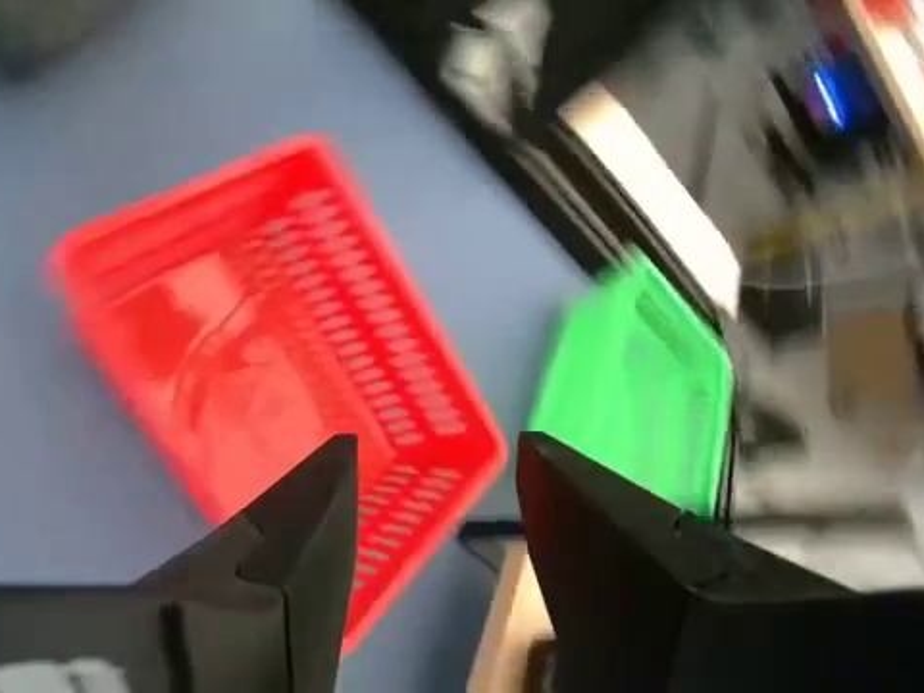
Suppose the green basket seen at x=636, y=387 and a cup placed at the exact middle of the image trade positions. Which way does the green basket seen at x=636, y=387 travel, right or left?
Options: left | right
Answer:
left
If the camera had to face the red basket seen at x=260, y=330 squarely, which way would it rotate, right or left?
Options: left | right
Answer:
left
